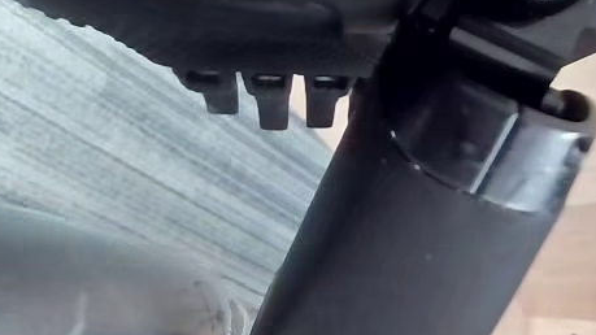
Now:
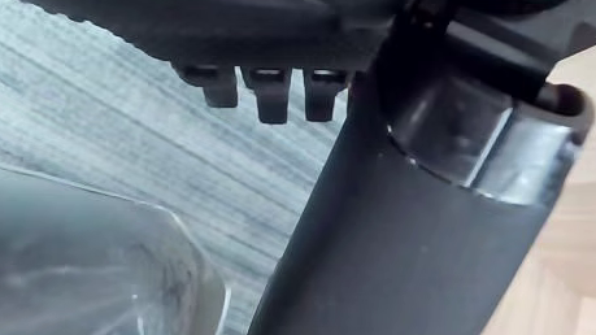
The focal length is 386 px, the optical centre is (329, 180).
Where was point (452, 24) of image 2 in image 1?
on the gripper
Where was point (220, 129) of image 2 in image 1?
[198, 166]
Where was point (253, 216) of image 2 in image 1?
[229, 248]
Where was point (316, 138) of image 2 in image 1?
[286, 172]
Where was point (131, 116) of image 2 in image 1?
[113, 154]
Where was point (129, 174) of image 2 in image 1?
[109, 210]
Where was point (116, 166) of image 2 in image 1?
[97, 203]
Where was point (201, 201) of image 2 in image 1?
[180, 235]
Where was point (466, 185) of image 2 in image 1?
moved
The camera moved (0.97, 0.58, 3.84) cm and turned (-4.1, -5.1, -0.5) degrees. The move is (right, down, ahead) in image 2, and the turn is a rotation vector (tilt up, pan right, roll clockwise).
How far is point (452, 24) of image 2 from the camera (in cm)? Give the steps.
Match in image 1: it moves with the camera, so can't triangulate
Depth ≈ 5.0 cm
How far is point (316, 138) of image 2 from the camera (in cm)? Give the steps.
Match in image 1: (286, 172)
Lens distortion: small
Without the rotation = (286, 172) rotated by (4.1, 5.1, 0.5) degrees = (321, 144)
Disparity in y = 144 − 138 = 6 px, too small to triangulate
Depth ≈ 54.5 cm
